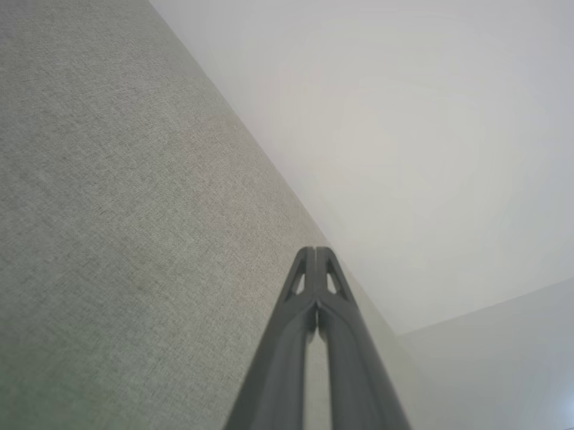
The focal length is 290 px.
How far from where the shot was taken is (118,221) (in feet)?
0.634

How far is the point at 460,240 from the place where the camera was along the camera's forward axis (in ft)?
2.099

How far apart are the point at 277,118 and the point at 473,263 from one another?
570 mm

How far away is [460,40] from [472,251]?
458mm

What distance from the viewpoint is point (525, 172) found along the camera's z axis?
0.520 meters

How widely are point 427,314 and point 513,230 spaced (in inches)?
13.13

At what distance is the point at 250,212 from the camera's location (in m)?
0.305

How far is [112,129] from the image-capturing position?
22.0 centimetres

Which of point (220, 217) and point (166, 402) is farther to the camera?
point (220, 217)

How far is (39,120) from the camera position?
18.1cm

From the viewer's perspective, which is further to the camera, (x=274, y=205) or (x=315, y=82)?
(x=315, y=82)

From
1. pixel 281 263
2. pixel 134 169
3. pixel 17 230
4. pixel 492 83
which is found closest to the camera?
pixel 17 230

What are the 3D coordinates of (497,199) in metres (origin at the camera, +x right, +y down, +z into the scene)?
(0.441, -0.031, 0.566)

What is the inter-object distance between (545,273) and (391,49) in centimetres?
64.2

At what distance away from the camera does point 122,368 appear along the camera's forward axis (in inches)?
6.46

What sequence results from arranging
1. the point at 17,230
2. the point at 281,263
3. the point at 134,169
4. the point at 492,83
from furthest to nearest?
the point at 492,83 > the point at 281,263 > the point at 134,169 > the point at 17,230

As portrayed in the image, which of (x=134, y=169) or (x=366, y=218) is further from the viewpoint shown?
(x=366, y=218)

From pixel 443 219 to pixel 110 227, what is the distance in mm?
626

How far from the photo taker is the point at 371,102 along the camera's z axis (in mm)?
516

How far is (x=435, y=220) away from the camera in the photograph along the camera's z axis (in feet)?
2.049

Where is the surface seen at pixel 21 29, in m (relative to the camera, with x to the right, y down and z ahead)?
(-0.176, -0.123, 0.197)

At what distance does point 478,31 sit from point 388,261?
1.669 ft

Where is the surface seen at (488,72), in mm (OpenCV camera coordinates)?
(334, -239, 441)
